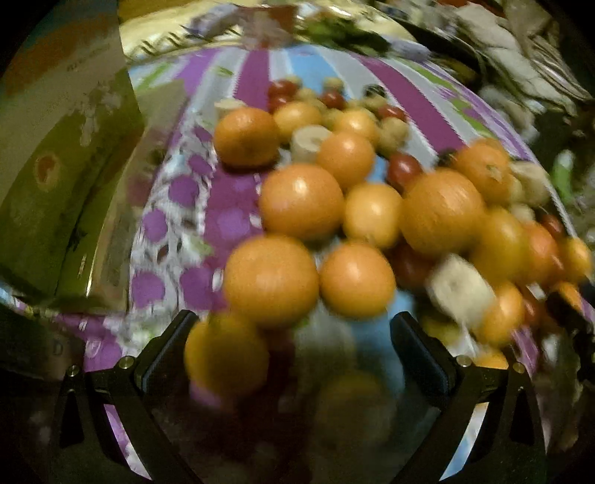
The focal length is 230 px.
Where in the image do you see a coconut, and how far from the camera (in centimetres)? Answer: no coconut visible
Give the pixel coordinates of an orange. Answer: 225,354
